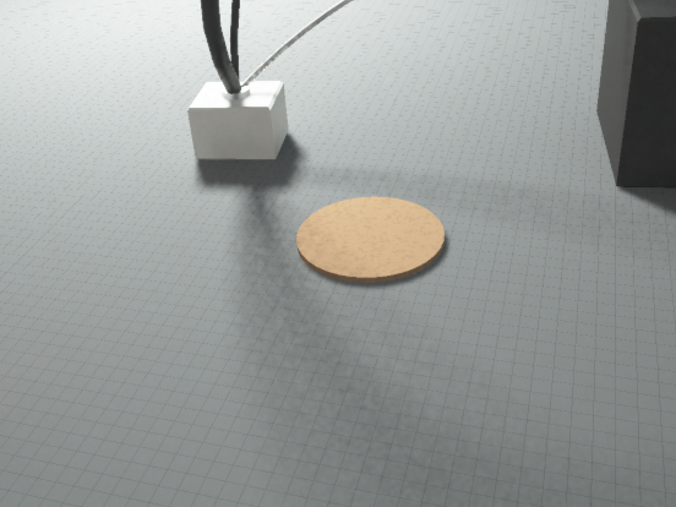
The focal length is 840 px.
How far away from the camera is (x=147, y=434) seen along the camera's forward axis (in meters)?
0.410

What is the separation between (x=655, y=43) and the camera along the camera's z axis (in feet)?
1.693

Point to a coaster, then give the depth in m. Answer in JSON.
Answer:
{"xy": [370, 239], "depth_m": 0.534}

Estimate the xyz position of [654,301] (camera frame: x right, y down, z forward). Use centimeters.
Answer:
(17.3, 2.6, 47.4)

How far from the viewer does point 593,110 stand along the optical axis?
67.5cm

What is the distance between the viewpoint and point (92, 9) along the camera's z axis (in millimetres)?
1001

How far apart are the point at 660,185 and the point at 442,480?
292 millimetres

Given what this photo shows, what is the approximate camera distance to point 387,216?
0.556 meters

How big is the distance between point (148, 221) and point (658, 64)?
0.345 meters

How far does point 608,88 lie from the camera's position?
2.020 ft

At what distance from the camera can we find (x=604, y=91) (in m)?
0.633

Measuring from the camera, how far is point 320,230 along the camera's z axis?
0.546 m

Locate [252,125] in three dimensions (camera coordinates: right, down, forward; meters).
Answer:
(-0.064, -0.096, 0.623)
